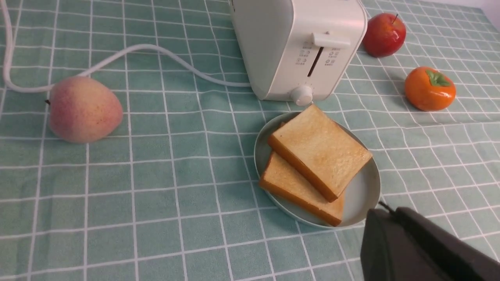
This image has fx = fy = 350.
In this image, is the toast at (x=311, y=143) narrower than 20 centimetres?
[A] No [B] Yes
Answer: [B] Yes
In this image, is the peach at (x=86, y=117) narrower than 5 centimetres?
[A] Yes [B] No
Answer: [B] No
